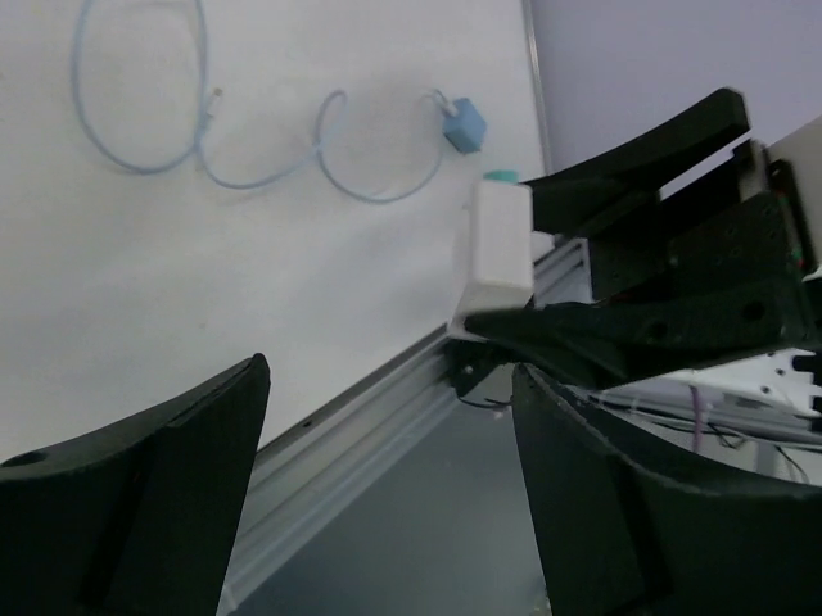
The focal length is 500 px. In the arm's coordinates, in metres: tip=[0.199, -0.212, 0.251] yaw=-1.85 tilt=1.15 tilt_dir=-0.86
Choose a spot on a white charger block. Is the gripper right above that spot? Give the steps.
White charger block: pixel (492, 244)
Where the gripper would land: (91, 332)
Offset right in the image ≈ 0.079 m
Offset up in the image ≈ 0.045 m
Image right, in the arm's axes = (cos(yaw), sin(yaw)) = (cos(-1.85), sin(-1.85)) = (-0.276, -0.961)
Image up, in the arm's axes = (-sin(yaw), cos(yaw)) = (0.961, -0.276)
Move = offset right × image right + offset up × image up = 0.079 × (-0.276, -0.961) + 0.045 × (0.961, -0.276) = (0.021, -0.088) m
Target = tip + move = (0.199, -0.212) + (0.021, -0.088) = (0.220, -0.300) m
Distance to move = √(0.021² + (-0.088)²) = 0.090 m
Lined up (within 0.02 m)? 0.090 ≥ 0.02, so no
